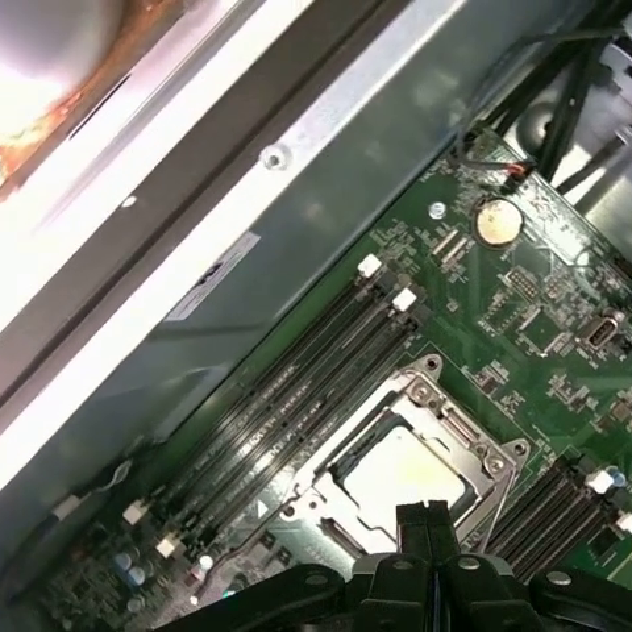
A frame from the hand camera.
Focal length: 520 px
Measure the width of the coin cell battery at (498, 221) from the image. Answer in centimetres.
2.1 cm.
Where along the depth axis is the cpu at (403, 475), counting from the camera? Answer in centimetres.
23.0 cm.
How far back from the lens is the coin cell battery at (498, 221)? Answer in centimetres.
23.1 cm.
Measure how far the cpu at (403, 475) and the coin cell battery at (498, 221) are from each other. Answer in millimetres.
120 mm.
